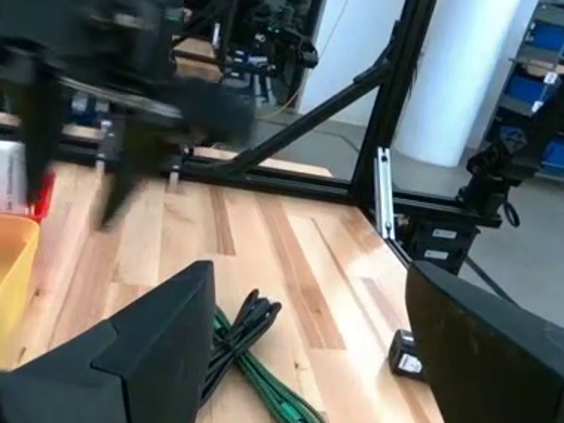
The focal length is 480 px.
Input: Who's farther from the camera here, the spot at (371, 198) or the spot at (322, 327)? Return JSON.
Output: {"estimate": "spot at (371, 198)"}
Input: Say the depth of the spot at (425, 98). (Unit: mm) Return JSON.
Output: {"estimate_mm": 4174}
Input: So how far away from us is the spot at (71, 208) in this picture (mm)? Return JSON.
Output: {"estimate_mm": 574}
